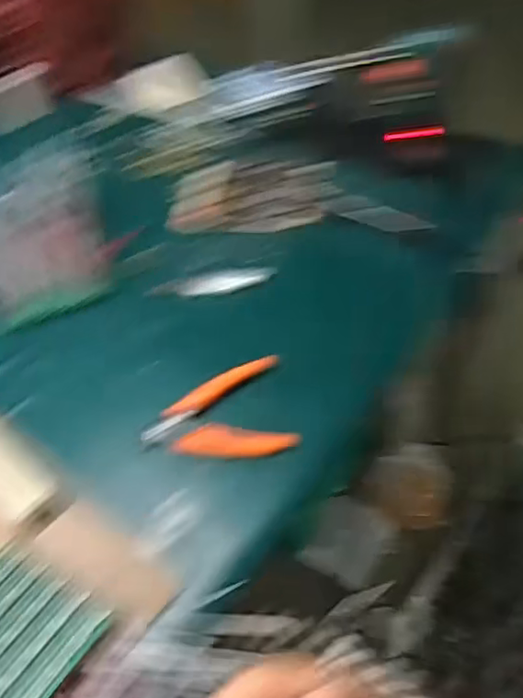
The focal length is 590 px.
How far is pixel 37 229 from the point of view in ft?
2.083

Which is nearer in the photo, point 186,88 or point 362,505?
point 186,88

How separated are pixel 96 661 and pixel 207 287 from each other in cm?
36.6

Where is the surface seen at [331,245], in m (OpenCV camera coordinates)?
(0.083, -0.123, 0.707)

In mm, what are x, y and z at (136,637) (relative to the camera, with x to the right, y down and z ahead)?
(-85, 196, 393)

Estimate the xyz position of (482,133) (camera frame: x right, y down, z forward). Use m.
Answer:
(0.243, -0.236, 0.666)

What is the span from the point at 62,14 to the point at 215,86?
248 mm

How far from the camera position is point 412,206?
71.3 centimetres

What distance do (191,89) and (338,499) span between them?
28.64 inches

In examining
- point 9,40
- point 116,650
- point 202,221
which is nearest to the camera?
point 116,650

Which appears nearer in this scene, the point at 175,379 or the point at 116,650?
the point at 116,650

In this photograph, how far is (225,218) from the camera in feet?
2.281

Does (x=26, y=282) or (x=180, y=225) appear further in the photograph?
(x=180, y=225)

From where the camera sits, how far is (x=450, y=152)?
0.688m

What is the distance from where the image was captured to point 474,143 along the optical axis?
26.51 inches

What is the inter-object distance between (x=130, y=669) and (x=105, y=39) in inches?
34.44

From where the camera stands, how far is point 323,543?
3.448 ft

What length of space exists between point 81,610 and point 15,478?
0.451ft

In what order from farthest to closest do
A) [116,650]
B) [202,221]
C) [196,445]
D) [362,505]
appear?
[362,505]
[202,221]
[196,445]
[116,650]

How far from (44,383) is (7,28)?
55.2cm

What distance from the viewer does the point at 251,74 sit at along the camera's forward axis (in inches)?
32.16

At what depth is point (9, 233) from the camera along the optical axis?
629mm

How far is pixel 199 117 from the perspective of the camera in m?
0.826
